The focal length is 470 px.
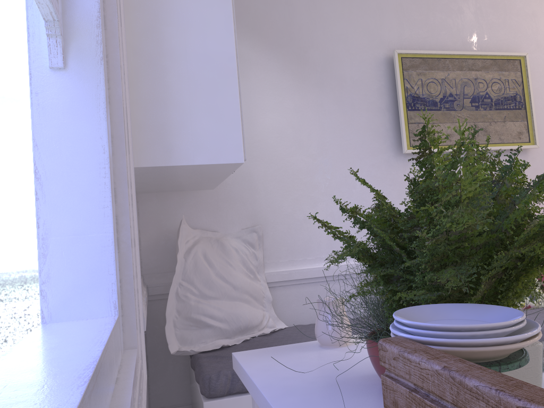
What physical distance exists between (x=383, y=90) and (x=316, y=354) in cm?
195

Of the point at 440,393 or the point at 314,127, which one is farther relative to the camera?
the point at 314,127

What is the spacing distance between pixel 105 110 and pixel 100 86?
6cm

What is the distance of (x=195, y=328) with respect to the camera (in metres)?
2.18

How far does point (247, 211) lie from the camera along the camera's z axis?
2592 mm

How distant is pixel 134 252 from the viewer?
137cm

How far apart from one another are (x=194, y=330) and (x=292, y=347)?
82 centimetres

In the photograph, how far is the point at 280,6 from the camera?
9.00 ft

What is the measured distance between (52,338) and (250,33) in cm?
215

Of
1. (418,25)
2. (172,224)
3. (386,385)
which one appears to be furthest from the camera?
(418,25)

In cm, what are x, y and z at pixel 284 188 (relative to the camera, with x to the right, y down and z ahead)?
(7, -9, 266)

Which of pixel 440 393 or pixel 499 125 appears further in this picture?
pixel 499 125

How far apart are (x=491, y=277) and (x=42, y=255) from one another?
3.32ft

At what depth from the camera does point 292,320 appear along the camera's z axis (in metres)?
2.61

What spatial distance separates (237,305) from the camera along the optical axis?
7.55ft

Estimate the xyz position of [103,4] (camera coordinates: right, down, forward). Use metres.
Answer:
(-0.49, -0.58, 1.36)

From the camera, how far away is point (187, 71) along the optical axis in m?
1.62

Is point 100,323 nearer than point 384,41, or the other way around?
point 100,323

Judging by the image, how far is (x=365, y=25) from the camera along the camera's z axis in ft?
9.42

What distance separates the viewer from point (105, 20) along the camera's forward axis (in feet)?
4.45

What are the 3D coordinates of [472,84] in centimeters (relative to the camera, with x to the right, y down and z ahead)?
(125, -75, 295)

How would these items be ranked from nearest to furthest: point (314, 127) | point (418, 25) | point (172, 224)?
point (172, 224) < point (314, 127) < point (418, 25)

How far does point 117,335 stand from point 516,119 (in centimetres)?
284
